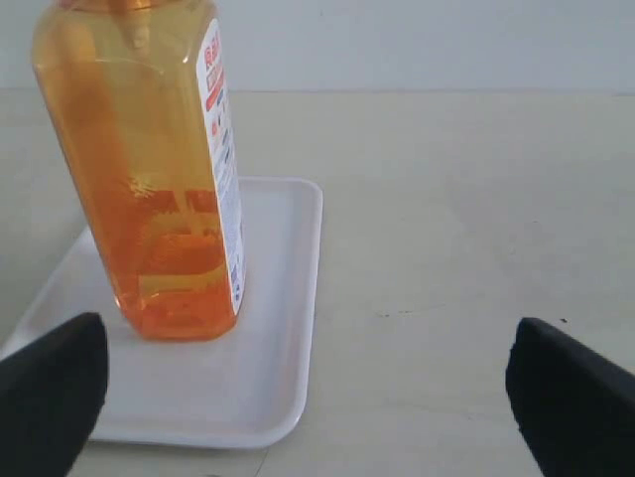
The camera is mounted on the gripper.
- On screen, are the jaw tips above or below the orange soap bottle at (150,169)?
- below
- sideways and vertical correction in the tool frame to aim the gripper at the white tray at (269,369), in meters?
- left 0.027 m, down 0.125 m
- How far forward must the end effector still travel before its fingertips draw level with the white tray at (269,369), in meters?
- roughly 0.155 m
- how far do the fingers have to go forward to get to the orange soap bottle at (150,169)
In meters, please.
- roughly 0.141 m
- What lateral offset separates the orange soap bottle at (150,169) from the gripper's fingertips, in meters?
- left 0.082 m
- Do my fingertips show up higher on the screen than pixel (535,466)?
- yes
